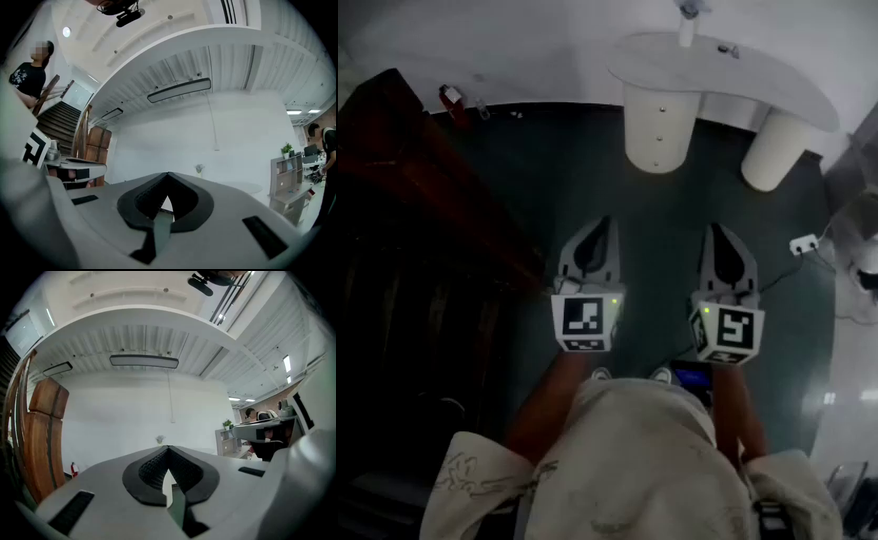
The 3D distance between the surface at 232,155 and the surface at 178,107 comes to 1.57 metres.
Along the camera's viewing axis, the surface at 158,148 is 1.78 metres out.
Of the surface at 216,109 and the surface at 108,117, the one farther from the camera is the surface at 108,117.
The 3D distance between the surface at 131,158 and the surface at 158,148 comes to 0.90 metres.
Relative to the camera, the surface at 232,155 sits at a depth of 1.12 metres.
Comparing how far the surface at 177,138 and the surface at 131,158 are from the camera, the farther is the surface at 131,158.
